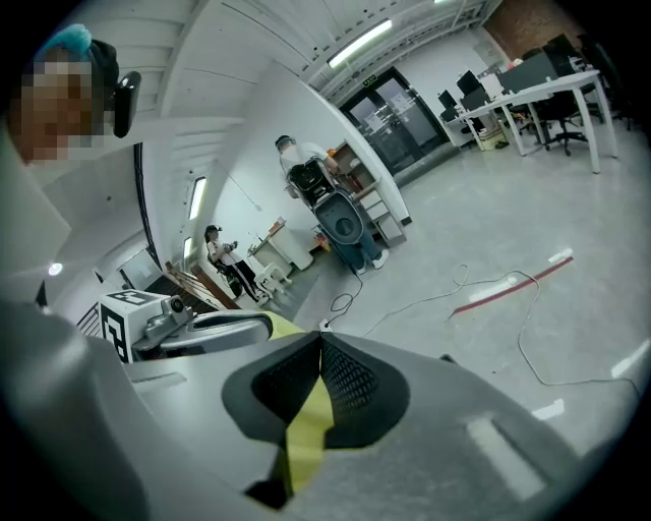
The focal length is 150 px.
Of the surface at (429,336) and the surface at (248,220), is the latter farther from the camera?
yes
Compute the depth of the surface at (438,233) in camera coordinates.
about 1.29 metres
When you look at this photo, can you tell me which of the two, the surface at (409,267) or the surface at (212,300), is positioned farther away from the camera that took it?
the surface at (212,300)
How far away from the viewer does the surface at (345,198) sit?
about 1.28 metres
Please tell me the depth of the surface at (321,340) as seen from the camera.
about 0.10 metres
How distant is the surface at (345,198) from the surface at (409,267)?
about 0.83 metres
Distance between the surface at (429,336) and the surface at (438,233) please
about 1.05 metres
